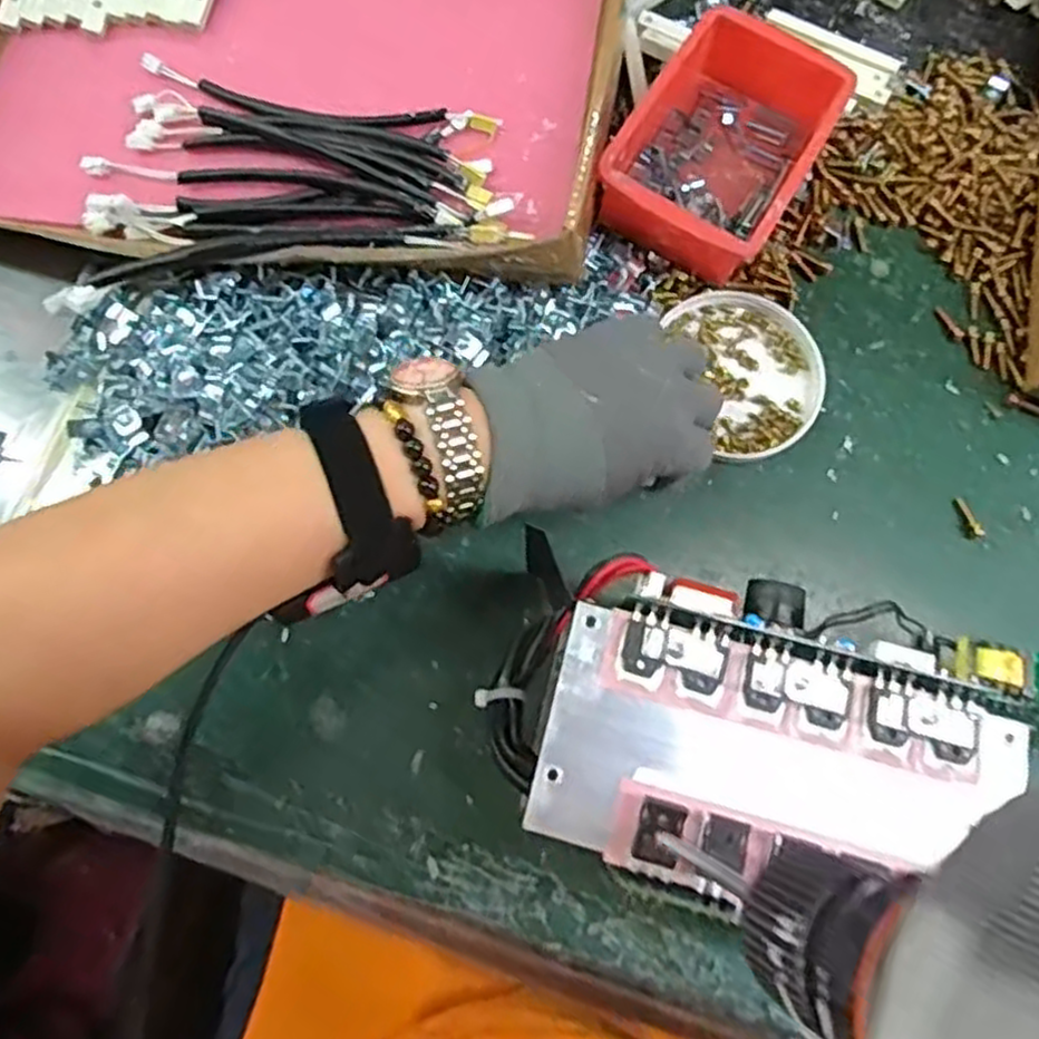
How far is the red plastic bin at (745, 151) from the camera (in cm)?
47.1
